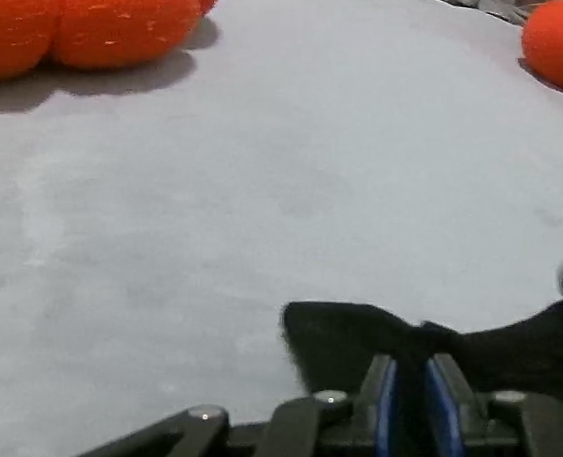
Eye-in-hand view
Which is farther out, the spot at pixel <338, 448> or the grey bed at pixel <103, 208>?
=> the grey bed at pixel <103, 208>
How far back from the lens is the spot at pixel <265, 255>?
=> approx. 0.283 m
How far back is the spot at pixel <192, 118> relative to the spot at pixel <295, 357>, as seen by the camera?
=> approx. 0.149 m
